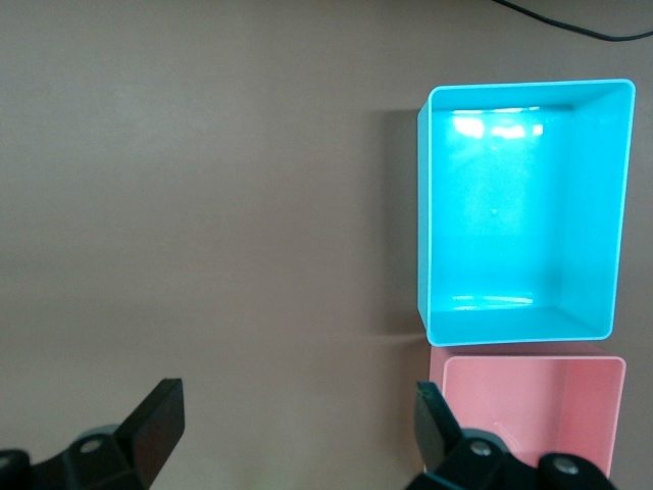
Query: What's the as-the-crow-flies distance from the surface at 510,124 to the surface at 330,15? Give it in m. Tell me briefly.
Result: The surface at 510,124 and the surface at 330,15 are 0.289 m apart.
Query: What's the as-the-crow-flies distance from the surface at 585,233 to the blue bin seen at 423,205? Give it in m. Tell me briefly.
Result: The surface at 585,233 and the blue bin seen at 423,205 are 0.230 m apart.
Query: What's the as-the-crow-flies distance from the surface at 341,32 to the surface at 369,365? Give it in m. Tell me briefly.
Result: The surface at 341,32 and the surface at 369,365 are 0.486 m apart.
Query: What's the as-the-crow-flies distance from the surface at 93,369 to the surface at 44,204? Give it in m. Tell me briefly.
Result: The surface at 93,369 and the surface at 44,204 are 0.263 m apart.
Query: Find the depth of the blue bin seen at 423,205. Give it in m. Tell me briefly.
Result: The blue bin seen at 423,205 is at a depth of 0.513 m.
